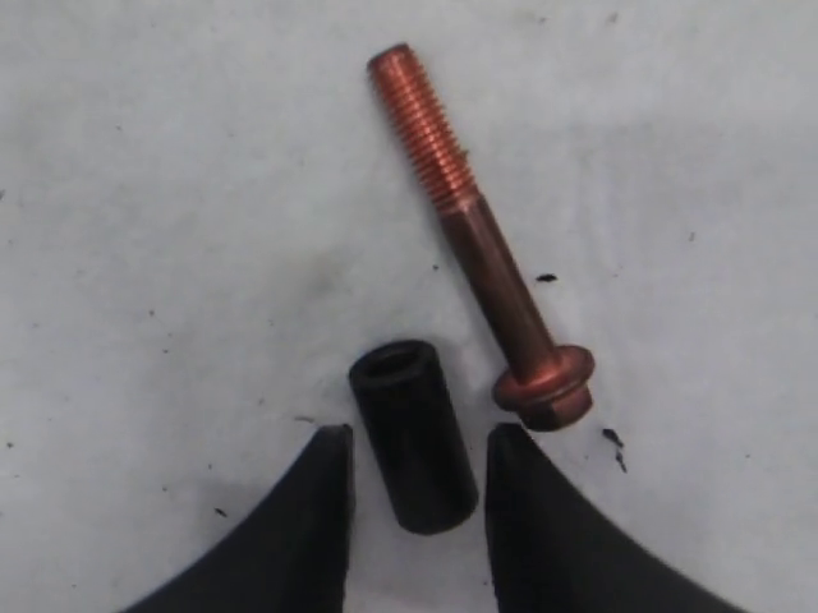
Input: Can you tell how far the black sleeve is from the camera, in inches? No need to be exact.
Output: 5
